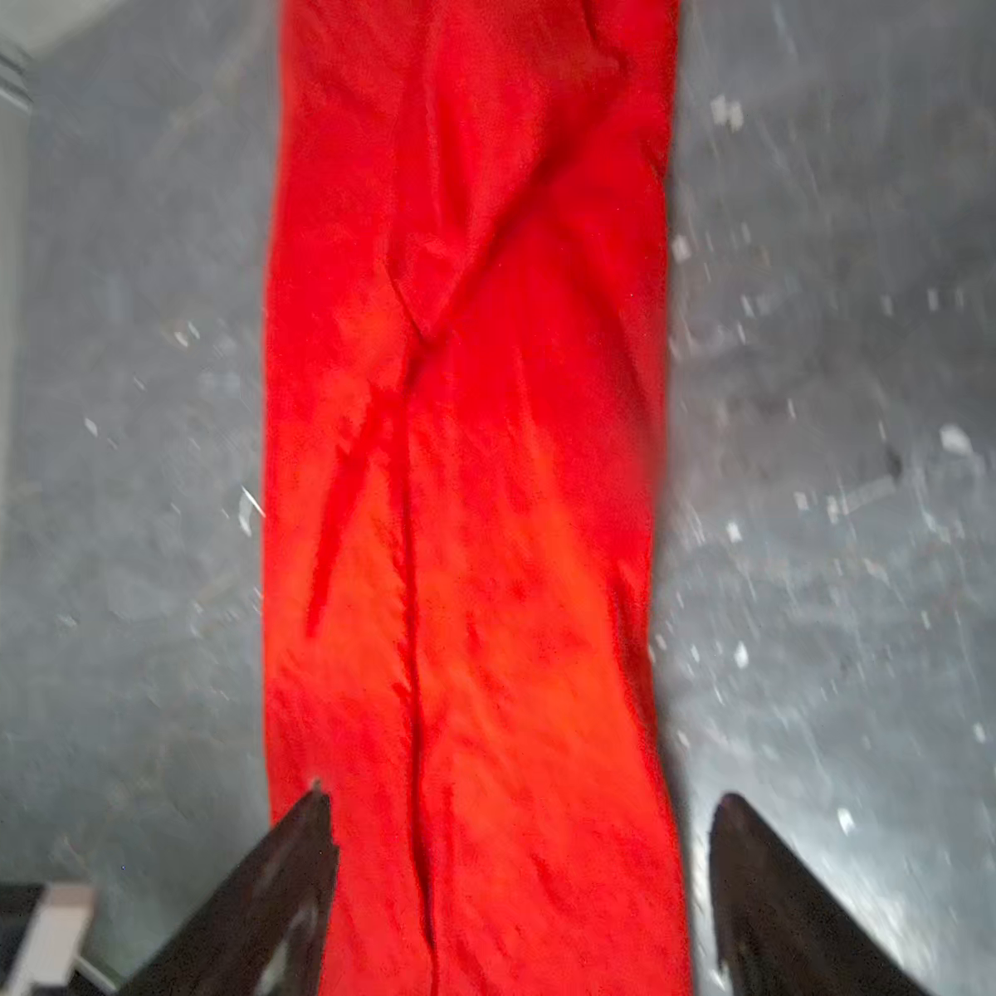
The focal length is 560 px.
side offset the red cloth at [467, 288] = Left: 1 inch
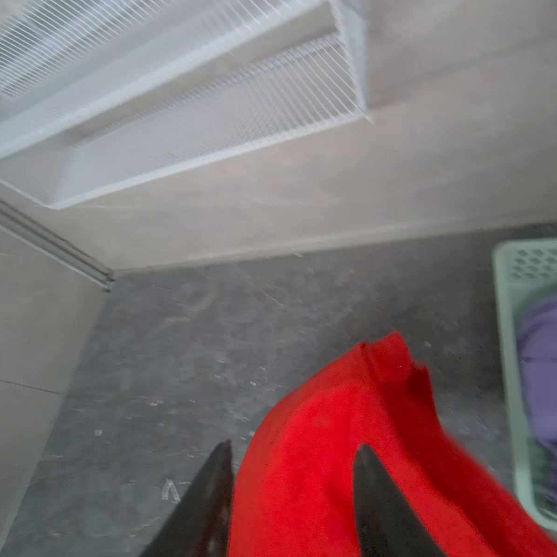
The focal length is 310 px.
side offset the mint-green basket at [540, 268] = Right: 12 inches
